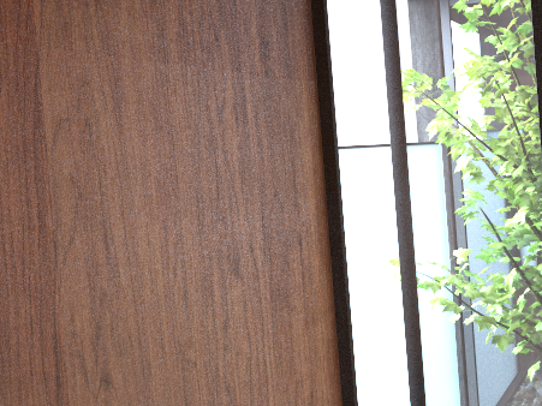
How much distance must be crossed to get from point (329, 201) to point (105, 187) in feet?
4.81

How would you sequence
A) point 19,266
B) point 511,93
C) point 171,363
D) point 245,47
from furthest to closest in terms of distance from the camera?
point 511,93 → point 245,47 → point 171,363 → point 19,266

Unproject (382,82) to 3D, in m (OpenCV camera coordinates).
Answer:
(0.37, -0.40, 3.53)

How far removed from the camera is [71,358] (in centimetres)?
209

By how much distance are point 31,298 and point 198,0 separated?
3.51ft

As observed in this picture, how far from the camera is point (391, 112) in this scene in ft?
11.6

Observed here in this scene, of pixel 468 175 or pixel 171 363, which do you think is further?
pixel 468 175

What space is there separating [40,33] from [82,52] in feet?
0.50

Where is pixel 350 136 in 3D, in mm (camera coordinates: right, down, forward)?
(267, -225, 3583)

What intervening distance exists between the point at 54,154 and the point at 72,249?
19 centimetres

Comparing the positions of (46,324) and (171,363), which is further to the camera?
(171,363)

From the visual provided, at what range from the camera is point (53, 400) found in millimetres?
2017

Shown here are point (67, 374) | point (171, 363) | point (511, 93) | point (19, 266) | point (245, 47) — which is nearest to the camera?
point (19, 266)

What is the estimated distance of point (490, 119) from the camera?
11.2 feet

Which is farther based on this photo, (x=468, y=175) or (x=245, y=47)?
(x=468, y=175)

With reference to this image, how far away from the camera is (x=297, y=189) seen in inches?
132

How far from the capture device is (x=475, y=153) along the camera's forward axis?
11.3ft

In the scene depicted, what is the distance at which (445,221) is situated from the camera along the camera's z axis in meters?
3.48

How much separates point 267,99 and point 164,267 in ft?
2.81

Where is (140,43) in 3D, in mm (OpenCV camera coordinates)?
(-298, -362, 2428)

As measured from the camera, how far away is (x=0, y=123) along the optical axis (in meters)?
1.91

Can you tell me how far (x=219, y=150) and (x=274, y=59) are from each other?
1.77ft

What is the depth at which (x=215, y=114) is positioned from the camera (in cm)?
280
